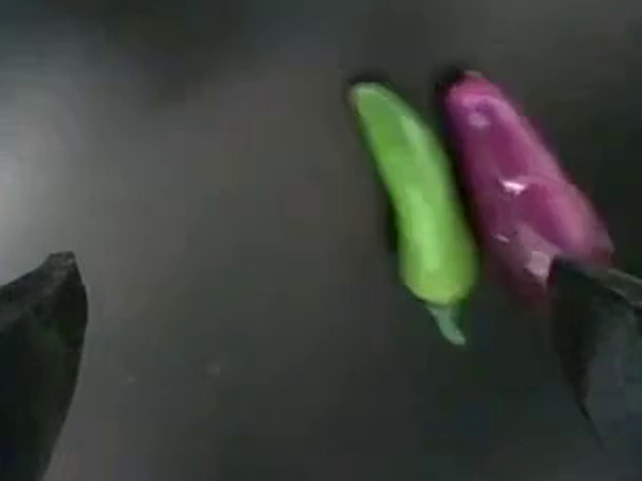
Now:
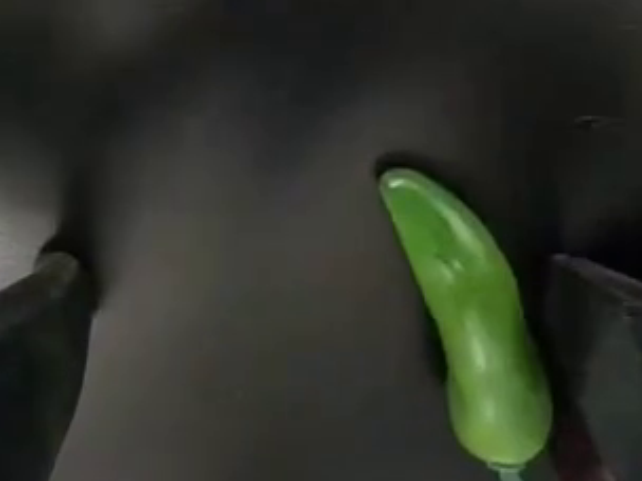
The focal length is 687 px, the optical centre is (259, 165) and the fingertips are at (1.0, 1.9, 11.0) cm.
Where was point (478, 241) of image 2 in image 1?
[421, 133]
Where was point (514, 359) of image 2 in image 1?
[446, 220]
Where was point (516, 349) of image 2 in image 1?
[448, 214]
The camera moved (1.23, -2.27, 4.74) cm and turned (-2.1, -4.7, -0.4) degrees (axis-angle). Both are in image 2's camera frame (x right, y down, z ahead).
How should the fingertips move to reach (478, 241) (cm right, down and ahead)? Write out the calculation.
Match in image 1: (421, 133)
Lens distortion: small
With the camera's turn undone = (421, 133) rotated by (2.1, 4.7, 0.4) degrees = (483, 108)
Disparity in y = 108 - 241 = -133 px
Pixels from centre = 108 - 165 = -57 px
Depth = (focal length * move down - pixels from centre * move ahead) / disparity = (687 * (-2.27) - (-57) * 4.74) / (-133) = (-1559.49 - (-270.18)) / (-133) = -1289.31 / (-133) = 9.7 cm
Right of the camera = (x - centre x) * depth / focal length = (478 - 259) * 9.7 / 687 = 3.1 cm
Down from the camera = (y - centre y) * depth / focal length = (241 - 165) * 9.7 / 687 = 1.1 cm
From the fingertips = (right, down, depth) - fingertips = (3.1, 1.1, 9.7) - (1.0, 1.9, 11.0) = (2.1, -0.8, -1.3) cm
Would closing now pinch that exact spot? maybe
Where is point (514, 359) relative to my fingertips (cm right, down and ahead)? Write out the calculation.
Match in image 1: (446, 220)
Lens distortion: small
With the camera's turn undone = (446, 220) rotated by (2.1, 4.7, 0.4) degrees = (507, 197)
Disparity in y = 197 - 359 = -162 px
Pixels from centre = 197 - 165 = 32 px
Depth = (focal length * move down - pixels from centre * move ahead) / disparity = (687 * (-2.27) - 32 * 4.74) / (-162) = (-1559.49 - 151.68) / (-162) = -1711.17 / (-162) = 10.6 cm
Right of the camera = (x - centre x) * depth / focal length = (514 - 259) * 10.6 / 687 = 3.9 cm
Down from the camera = (y - centre y) * depth / focal length = (359 - 165) * 10.6 / 687 = 3.0 cm
From the fingertips = (right, down, depth) - fingertips = (3.9, 3.0, 10.6) - (1.0, 1.9, 11.0) = (2.9, 1.1, -0.4) cm
Would closing now pinch that exact spot? maybe
